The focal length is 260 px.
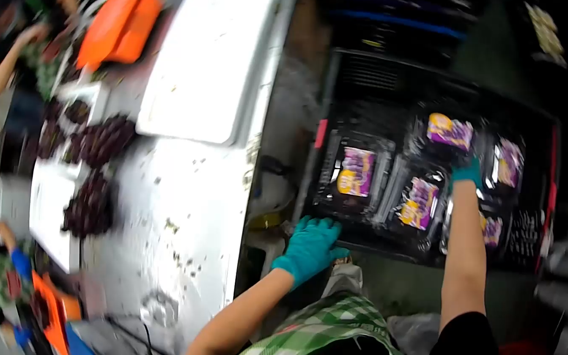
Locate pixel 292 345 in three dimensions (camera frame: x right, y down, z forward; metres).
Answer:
(0.005, 0.166, 0.219)

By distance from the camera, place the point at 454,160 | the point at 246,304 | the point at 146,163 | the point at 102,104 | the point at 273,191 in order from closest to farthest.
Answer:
1. the point at 246,304
2. the point at 454,160
3. the point at 146,163
4. the point at 102,104
5. the point at 273,191

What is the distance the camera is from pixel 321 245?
42.8cm

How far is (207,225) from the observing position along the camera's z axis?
54.0cm

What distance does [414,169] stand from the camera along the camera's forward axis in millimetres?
637

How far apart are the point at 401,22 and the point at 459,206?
4.426 ft

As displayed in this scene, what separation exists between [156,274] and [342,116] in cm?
65.1

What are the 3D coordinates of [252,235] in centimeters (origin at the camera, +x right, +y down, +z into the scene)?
(-14.1, 25.3, 110.8)

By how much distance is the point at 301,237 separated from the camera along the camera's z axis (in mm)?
446

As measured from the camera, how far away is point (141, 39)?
0.653 m

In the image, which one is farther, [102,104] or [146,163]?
[102,104]

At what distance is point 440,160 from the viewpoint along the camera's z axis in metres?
0.555

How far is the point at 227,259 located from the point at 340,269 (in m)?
0.807

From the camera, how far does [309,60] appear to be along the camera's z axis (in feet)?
3.420

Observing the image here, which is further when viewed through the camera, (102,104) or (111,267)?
(102,104)

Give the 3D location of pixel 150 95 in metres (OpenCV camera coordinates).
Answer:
(-0.356, -0.216, 0.600)

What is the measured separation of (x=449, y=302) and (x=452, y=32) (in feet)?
4.894

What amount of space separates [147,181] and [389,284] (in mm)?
1184

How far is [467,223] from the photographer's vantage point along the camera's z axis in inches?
13.55

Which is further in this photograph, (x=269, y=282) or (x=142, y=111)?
(x=142, y=111)

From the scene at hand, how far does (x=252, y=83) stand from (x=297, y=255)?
387mm

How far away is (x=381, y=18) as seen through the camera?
1.287 m

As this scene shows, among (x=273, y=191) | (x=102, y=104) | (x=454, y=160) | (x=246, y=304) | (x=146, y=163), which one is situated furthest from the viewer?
(x=273, y=191)
